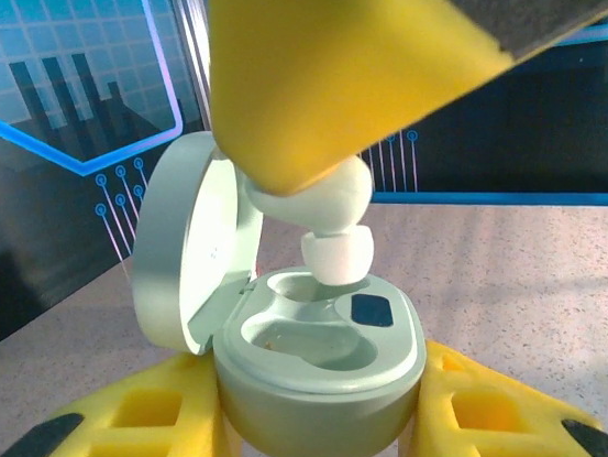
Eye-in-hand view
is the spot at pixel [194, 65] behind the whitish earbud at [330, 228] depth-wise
yes
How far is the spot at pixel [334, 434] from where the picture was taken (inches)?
2.6 inches
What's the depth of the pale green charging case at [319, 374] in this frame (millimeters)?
66 millimeters
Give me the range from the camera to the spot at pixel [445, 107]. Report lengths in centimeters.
63.6 centimeters
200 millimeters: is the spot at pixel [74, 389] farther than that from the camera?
yes
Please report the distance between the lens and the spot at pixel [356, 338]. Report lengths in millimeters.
77 millimeters
